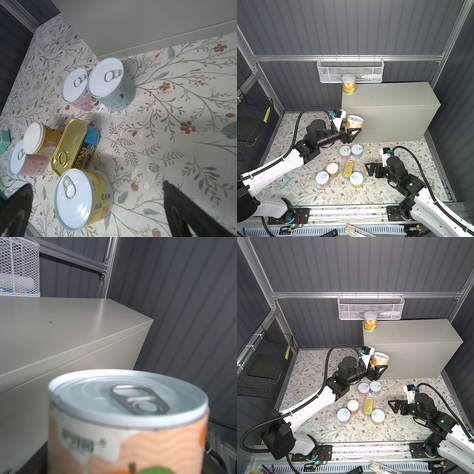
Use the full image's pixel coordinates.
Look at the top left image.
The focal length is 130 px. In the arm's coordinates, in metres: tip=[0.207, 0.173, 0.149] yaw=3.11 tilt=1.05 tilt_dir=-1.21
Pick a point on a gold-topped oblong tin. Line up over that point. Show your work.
Gold-topped oblong tin: pixel (74, 145)
Where the gripper would land: (148, 187)
Error right in the picture ≈ -0.108 m
Error up in the picture ≈ 0.065 m
Picture right, in the arm's axes = (cos(yaw), sin(yaw)) = (cos(3.11), sin(3.11)) = (-1.000, 0.032)
Picture up, in the arm's axes = (-sin(yaw), cos(yaw)) = (-0.032, -1.000)
Move = error right × picture right + error up × picture up = -0.108 × (-1.000, 0.032) + 0.065 × (-0.032, -1.000) = (0.106, -0.068) m
Target = tip + move = (0.207, 0.173) + (0.106, -0.068) = (0.313, 0.105) m
Distance to move = √(0.106² + (-0.068)²) = 0.126 m
Lined up before the move (within 0.02 m)? 0.126 ≥ 0.02, so no
